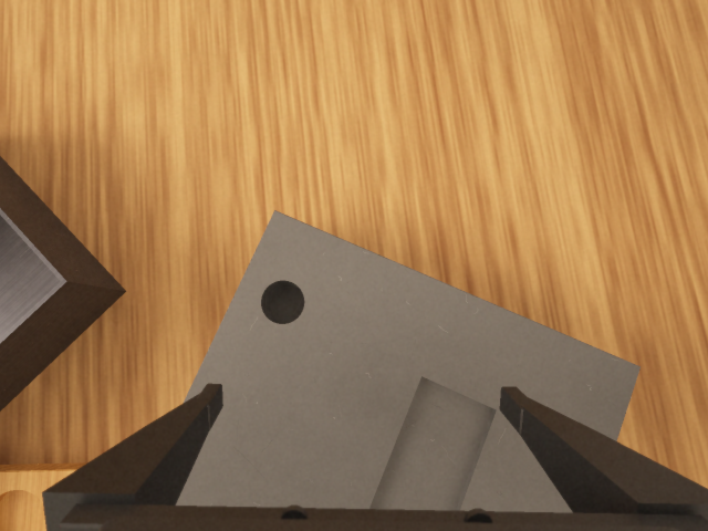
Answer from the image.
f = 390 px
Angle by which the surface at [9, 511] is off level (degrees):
0
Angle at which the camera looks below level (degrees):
81
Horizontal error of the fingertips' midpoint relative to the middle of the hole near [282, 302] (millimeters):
48
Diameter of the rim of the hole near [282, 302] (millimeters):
19
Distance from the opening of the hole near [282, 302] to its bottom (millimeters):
24
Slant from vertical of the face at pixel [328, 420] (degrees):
90
